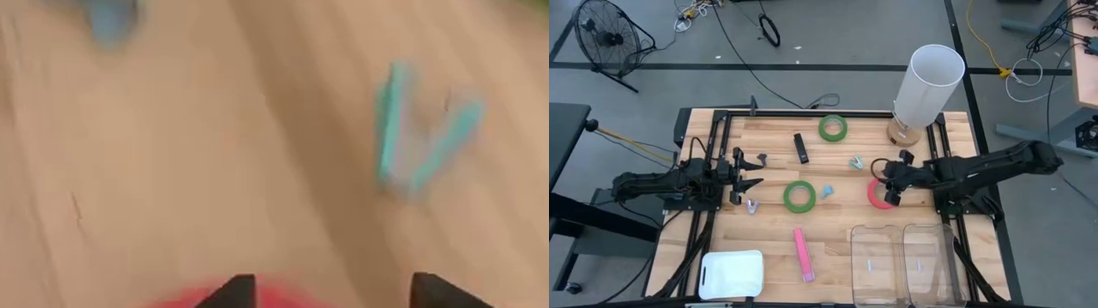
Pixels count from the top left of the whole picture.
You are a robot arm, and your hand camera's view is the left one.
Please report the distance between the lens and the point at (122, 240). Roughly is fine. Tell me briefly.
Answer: Estimated at 23 centimeters.
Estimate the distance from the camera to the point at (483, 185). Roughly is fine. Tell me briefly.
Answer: Looks like 26 centimeters.
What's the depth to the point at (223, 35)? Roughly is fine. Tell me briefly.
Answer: It's roughly 28 centimeters from the lens.
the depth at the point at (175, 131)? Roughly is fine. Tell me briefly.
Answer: That's 25 centimeters.
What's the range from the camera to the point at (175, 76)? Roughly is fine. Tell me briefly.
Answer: 27 centimeters, roughly.
